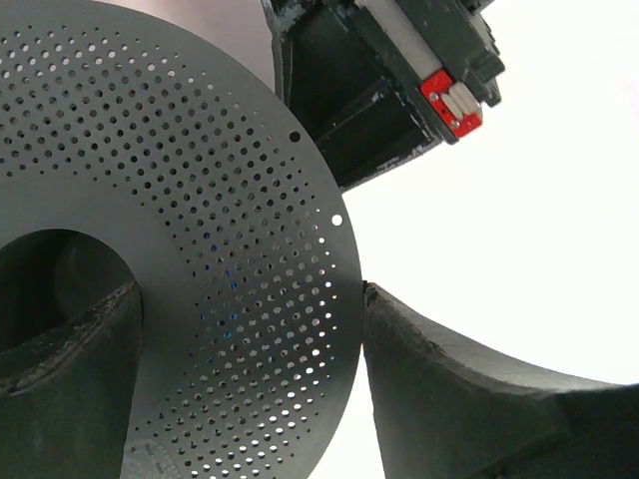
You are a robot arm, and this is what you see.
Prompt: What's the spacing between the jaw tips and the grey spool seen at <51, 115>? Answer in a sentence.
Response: The grey spool seen at <51, 115> sits 86 mm from the gripper's fingertips.

